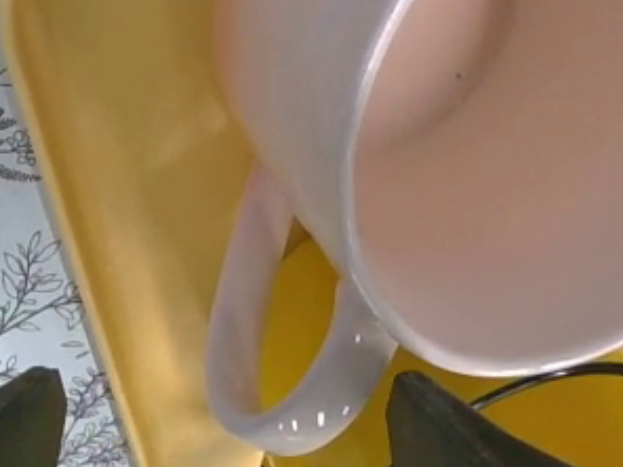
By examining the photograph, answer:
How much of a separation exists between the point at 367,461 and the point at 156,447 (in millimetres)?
95

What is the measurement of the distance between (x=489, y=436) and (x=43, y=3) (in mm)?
125

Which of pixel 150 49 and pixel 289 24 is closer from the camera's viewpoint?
pixel 289 24

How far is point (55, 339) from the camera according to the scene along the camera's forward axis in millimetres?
214

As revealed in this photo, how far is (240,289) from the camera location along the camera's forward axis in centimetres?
17.4

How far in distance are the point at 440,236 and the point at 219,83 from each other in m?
0.061

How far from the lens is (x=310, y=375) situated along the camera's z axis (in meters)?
0.152

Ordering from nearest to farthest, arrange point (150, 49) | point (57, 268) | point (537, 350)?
point (537, 350) < point (150, 49) < point (57, 268)

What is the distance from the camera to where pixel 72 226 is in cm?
18.7

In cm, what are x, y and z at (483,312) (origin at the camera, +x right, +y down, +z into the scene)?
(3.2, 1.5, 15.7)

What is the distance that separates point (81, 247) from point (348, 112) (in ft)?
0.333

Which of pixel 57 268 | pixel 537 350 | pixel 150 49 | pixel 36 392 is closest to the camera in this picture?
pixel 36 392

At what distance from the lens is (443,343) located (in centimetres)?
14.1

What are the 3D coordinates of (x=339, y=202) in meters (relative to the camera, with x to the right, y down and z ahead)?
(0.004, -0.004, 0.118)

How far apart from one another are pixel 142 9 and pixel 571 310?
10.9 centimetres

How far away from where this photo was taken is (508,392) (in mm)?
158

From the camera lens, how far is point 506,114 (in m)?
0.195

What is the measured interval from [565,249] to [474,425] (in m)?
0.066

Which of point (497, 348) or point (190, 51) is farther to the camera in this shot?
point (190, 51)

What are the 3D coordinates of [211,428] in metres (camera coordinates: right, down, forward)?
(-0.030, 0.058, 0.241)

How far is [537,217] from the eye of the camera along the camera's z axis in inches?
6.96

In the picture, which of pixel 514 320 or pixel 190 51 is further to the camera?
pixel 190 51

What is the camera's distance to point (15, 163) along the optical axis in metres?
0.189
